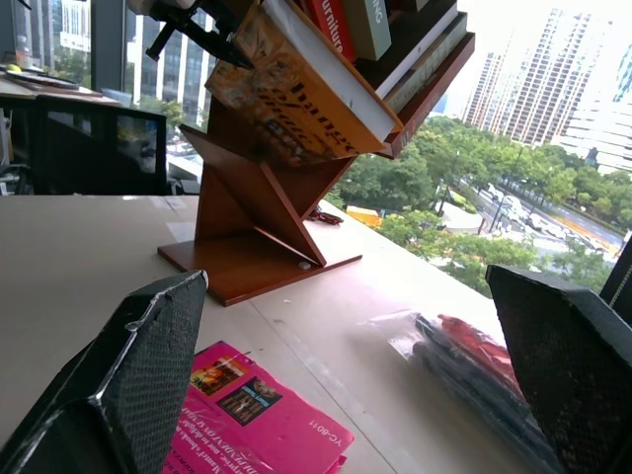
**How far does point column 411, row 444 lie from the point of view of this shot?**
0.305m, roughly.

**In this photo, does the book located at column 295, row 93 lie less than 0.6m from the point the shot was taken from?**
Yes.

**Compute the depth of point column 182, row 238 in camera coordinates.**
Roughly 0.561m.

**How far is the book located at column 295, row 93 located from point column 264, row 384?**
Just about 0.251m.

**Looking at this photo, what's the depth of point column 276, row 61?**
Looks like 0.312m.

**For this photo, is point column 604, row 344 or point column 238, row 408 closer to the camera?**
Closer: point column 604, row 344

**Tell me the distance from the viewpoint to point column 264, row 384.**
Estimated at 0.311m.

**Using depth, how far is point column 276, row 61 from point column 182, row 238?**
Around 0.329m, point to point.

